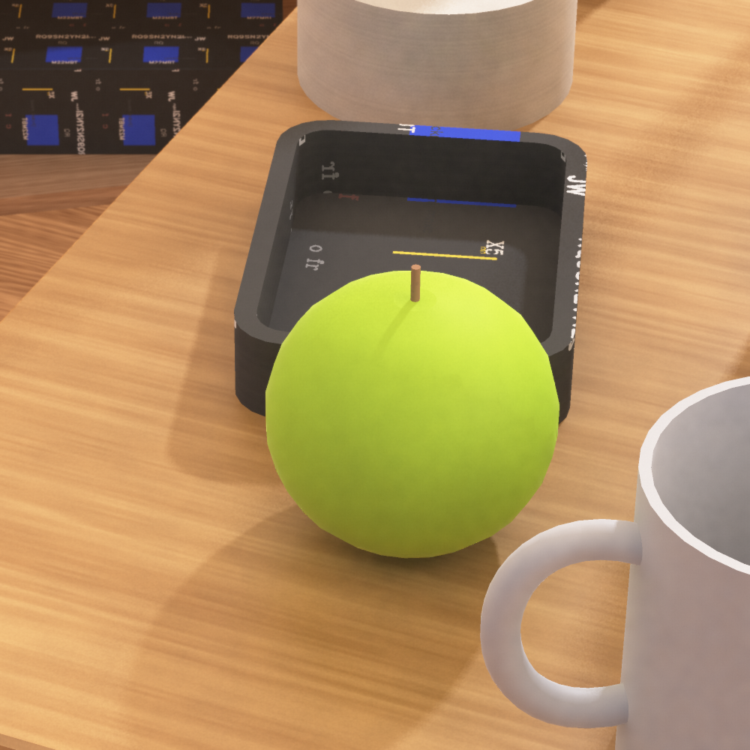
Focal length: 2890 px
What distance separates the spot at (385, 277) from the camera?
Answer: Approximately 78.0 centimeters.
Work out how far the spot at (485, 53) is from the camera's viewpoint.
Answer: Approximately 97.2 centimeters.
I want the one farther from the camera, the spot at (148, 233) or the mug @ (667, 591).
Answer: The spot at (148, 233).
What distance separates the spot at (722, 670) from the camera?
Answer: Approximately 66.7 centimeters.
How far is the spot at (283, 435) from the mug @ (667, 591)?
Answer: Approximately 13.8 centimeters.
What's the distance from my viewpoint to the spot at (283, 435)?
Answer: Approximately 76.8 centimeters.
